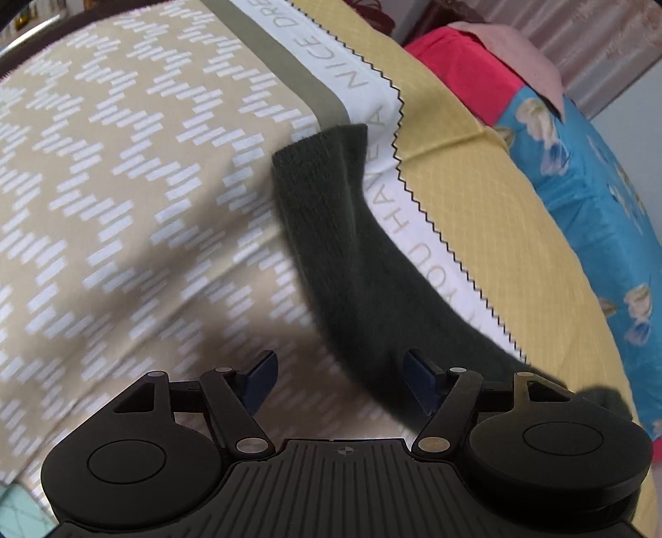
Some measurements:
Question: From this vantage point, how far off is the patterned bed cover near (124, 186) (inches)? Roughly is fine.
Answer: 4 in

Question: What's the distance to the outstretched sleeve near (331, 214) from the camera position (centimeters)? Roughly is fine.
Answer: 17 cm

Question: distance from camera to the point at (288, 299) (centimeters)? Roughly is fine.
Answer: 19 cm

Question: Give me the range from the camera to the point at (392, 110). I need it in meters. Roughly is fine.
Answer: 0.19 m

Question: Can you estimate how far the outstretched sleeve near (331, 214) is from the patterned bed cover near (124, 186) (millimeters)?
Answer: 110 mm

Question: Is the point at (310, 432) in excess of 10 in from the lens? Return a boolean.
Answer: false

